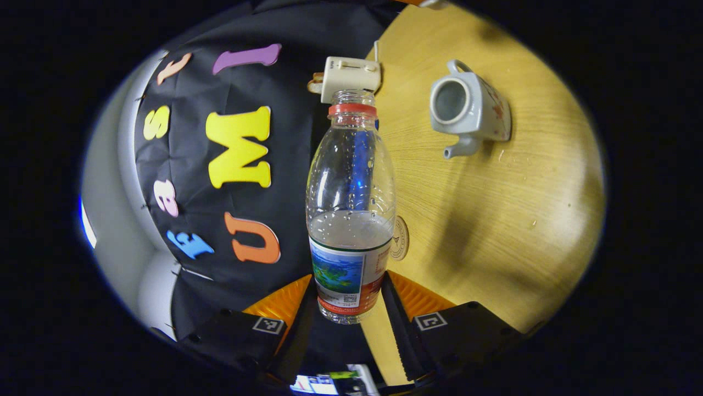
The distance between the lens and the spot at (211, 278) is 73.6 centimeters.
The depth at the spot at (330, 330) is 64.6 centimeters.
Out of the spot at (297, 237) and the spot at (274, 76), the one further from the camera is the spot at (297, 237).
Measured point to point, the spot at (313, 104) and the spot at (211, 278) are 121.3 centimeters apart.
A straight line from the spot at (330, 330) to the spot at (306, 257) would be 46.8 centimeters long.
The spot at (302, 260) sits 73.9 centimeters from the camera.
